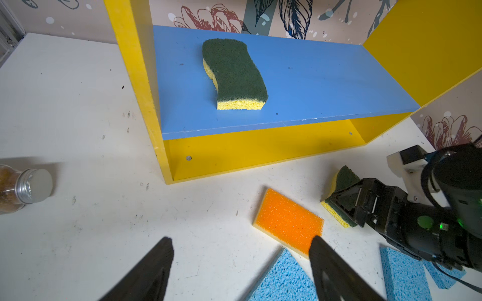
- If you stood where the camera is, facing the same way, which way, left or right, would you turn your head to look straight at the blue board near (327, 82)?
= right
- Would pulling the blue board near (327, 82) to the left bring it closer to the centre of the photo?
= yes
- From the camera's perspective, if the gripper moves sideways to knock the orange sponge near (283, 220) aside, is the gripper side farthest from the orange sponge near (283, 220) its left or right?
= left
